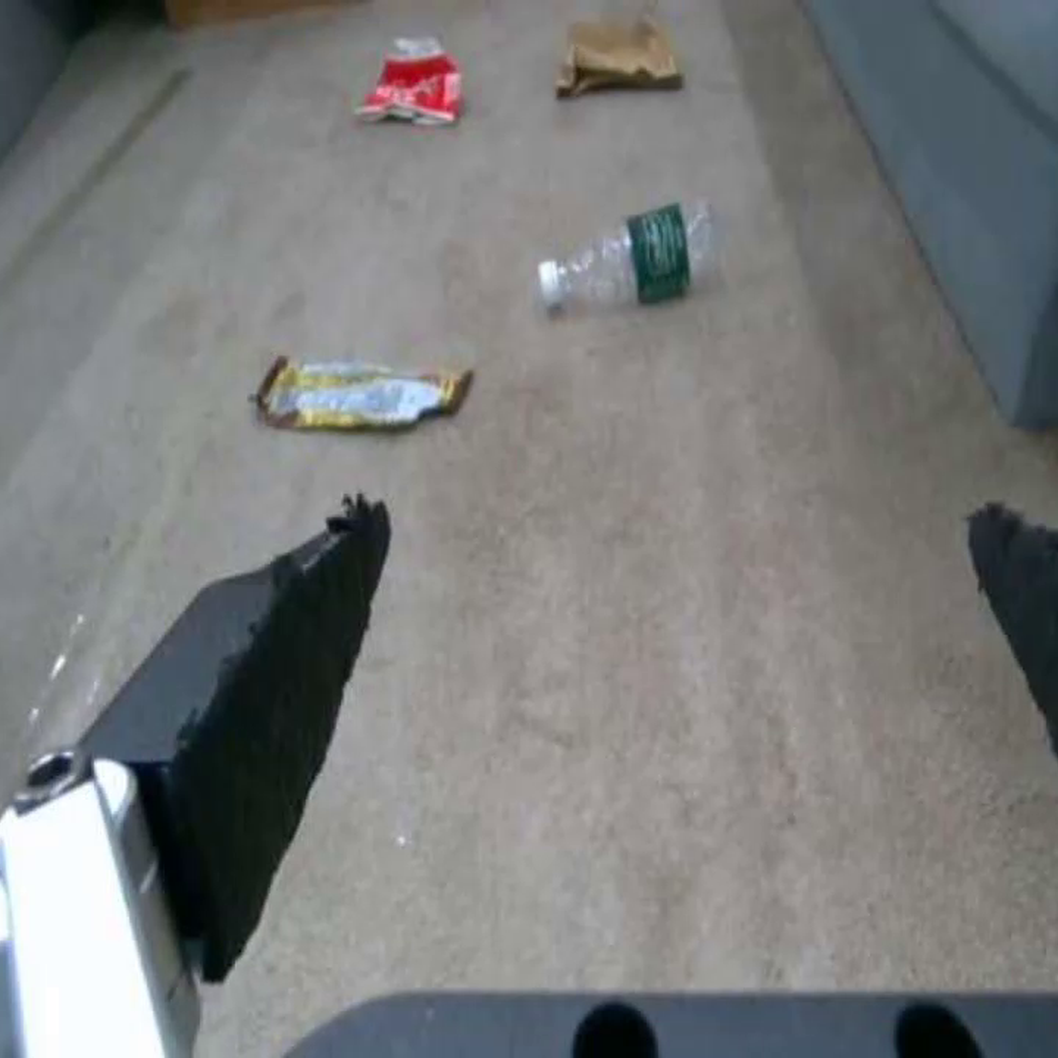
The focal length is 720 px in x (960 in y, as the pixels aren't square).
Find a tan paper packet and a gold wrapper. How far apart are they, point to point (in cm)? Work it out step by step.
Tan paper packet: at (606, 53), depth ≈ 102.0 cm
Gold wrapper: at (341, 394), depth ≈ 68.4 cm
Difference in the image plane ≈ 48.4 cm
Depth difference = 102.0 - 68.4 = 33.6 cm
Straight-line distance = √(difference in the image plane² + depth difference²) = √(48.4² + 33.6²) = 58.9 cm
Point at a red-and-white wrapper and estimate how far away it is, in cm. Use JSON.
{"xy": [419, 83], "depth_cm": 105.8}
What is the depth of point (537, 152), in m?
0.955
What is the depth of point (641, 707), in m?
0.469
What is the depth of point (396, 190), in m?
0.933
